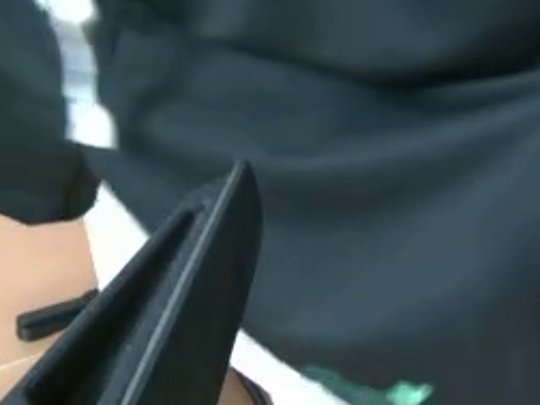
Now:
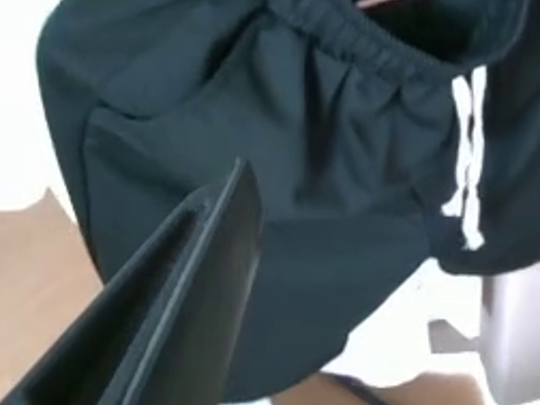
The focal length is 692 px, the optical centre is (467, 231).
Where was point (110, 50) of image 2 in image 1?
out of view
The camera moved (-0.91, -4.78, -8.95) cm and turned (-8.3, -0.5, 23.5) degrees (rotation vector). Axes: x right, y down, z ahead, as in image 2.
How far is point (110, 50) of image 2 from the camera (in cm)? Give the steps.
Match in image 1: out of view, so can't triangulate
Depth ≈ 33.4 cm
